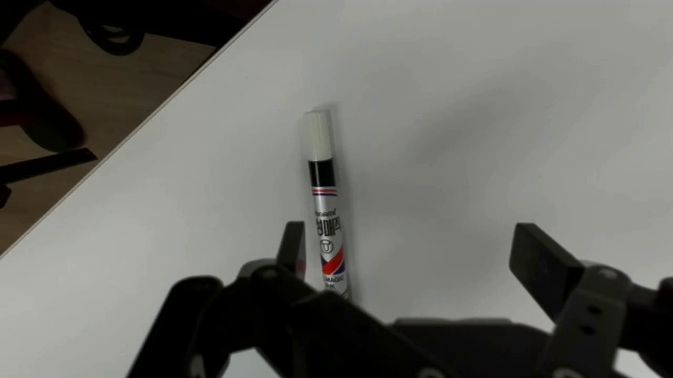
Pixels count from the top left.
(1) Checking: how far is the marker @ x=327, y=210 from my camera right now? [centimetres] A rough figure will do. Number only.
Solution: 24
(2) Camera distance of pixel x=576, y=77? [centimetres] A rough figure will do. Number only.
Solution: 22
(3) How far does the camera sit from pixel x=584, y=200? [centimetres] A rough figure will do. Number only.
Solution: 24
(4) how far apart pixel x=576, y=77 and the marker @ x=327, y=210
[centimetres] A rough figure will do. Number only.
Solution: 16
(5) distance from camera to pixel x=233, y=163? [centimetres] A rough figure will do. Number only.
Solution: 25
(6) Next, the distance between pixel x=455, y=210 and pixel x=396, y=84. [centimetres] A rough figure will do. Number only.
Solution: 9
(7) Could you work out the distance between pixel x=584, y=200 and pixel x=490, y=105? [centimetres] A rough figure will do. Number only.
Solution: 9
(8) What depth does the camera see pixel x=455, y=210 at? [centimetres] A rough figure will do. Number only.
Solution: 25
